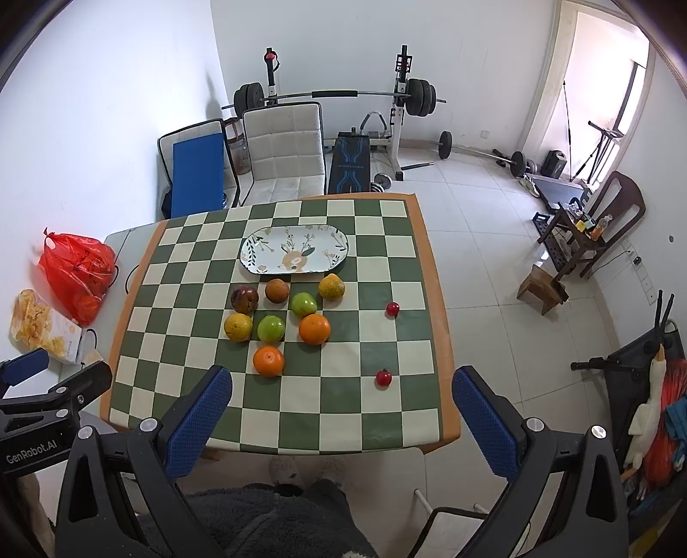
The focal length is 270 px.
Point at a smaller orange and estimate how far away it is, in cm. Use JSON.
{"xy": [313, 328], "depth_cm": 52.5}
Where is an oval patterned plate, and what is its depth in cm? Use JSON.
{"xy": [296, 249], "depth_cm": 68.0}
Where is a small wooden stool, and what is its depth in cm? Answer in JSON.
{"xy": [540, 283], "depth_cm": 125.8}
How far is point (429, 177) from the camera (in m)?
2.068
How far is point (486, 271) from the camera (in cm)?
154.9
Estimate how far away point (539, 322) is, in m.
1.341
